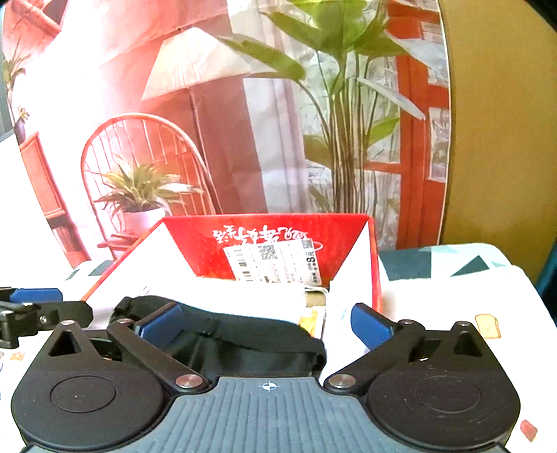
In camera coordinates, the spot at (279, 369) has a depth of 219 millimetres.
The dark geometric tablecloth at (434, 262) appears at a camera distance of 377 millimetres.
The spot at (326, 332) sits 264 millimetres from the camera.
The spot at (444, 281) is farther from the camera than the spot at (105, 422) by 296 millimetres.
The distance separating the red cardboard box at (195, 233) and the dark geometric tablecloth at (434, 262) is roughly 395 millimetres.
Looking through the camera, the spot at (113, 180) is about 575 millimetres away.
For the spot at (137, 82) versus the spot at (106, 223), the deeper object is the spot at (106, 223).
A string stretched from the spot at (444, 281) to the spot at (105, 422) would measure 429 millimetres.
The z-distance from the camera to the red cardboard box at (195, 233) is 375 millimetres.
